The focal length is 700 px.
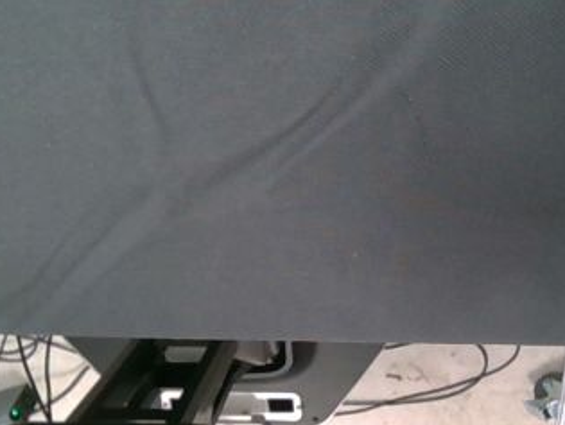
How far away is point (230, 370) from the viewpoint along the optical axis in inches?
32.61

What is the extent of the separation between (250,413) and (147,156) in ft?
2.993

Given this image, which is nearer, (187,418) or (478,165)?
(478,165)

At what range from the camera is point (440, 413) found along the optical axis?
59.95 inches

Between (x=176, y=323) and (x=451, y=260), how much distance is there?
102mm

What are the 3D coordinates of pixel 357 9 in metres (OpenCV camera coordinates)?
(0.021, -0.055, 0.196)

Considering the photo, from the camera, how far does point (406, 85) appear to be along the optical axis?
0.671ft

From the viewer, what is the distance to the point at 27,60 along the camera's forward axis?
0.705ft

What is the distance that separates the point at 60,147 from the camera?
0.227m

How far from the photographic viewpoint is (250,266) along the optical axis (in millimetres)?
241

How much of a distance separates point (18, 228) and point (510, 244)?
165 mm

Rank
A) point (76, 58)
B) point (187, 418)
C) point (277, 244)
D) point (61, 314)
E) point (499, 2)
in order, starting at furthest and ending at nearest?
1. point (187, 418)
2. point (61, 314)
3. point (277, 244)
4. point (76, 58)
5. point (499, 2)

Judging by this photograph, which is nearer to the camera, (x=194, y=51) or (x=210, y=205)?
(x=194, y=51)

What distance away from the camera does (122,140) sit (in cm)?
22.3

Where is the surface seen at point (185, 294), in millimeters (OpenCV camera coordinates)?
(-34, 30, 249)

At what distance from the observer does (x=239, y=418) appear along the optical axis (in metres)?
1.083

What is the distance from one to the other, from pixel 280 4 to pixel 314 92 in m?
0.026

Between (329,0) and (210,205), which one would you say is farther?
(210,205)

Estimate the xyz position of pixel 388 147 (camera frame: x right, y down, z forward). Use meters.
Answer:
(0.033, -0.020, 0.215)

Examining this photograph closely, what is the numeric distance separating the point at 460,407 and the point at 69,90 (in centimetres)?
145.5

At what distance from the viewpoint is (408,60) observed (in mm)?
201

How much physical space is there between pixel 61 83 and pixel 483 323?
15.9 cm

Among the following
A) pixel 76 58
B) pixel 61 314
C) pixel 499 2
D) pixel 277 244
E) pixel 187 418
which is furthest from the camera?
pixel 187 418
